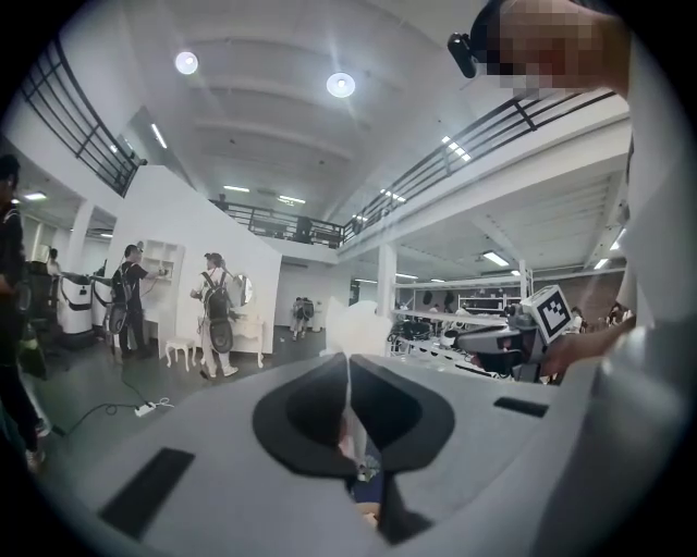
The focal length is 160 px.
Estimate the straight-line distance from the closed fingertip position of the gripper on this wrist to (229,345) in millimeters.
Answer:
2580

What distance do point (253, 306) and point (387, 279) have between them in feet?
8.335

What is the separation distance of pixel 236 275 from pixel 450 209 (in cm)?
356.8

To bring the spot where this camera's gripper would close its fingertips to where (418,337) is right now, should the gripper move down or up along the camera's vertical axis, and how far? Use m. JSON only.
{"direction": "down", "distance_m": 0.893}

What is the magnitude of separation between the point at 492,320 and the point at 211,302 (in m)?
3.265

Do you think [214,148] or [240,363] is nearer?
[240,363]

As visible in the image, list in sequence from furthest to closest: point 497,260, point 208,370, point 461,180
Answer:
point 497,260 → point 208,370 → point 461,180

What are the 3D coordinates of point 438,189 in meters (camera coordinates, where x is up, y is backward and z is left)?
(1.126, -1.842, -1.202)

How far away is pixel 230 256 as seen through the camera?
8.788 feet

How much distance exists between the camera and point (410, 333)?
2343mm

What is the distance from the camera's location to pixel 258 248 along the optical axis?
295.8cm

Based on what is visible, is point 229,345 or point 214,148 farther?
point 214,148

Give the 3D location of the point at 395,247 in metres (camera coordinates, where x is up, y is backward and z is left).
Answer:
(0.546, -3.078, -0.956)

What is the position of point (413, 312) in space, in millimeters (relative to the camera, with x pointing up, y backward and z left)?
(-561, -2329, -1002)

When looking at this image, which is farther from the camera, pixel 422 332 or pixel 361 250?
pixel 361 250

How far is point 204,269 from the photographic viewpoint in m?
2.419

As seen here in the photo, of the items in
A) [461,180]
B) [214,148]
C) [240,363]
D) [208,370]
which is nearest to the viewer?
[461,180]

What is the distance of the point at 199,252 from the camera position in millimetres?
2388

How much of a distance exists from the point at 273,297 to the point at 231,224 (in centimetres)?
165.3

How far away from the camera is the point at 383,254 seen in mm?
3039

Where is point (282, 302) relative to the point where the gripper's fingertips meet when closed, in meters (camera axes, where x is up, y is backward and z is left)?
(-0.866, -5.118, 2.140)

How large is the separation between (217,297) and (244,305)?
0.945 meters

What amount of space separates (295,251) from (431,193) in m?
3.818

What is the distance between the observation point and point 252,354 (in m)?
2.839

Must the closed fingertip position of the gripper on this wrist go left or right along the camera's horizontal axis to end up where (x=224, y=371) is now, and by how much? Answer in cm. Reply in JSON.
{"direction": "left", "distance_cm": 175.8}

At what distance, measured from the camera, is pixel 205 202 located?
7.973 feet

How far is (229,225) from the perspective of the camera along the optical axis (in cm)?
268.1
